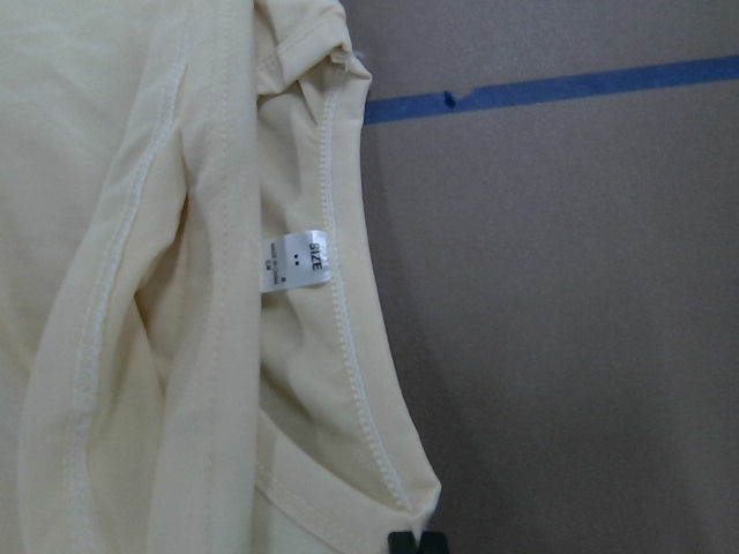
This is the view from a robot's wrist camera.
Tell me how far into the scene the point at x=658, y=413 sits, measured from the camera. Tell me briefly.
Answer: About 7.0 inches from the camera.
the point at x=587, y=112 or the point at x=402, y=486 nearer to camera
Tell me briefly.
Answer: Should be the point at x=402, y=486.
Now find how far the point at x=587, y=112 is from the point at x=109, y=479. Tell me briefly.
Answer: Just about 8.4 inches.
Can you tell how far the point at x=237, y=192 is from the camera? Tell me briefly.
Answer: 7.5 inches.
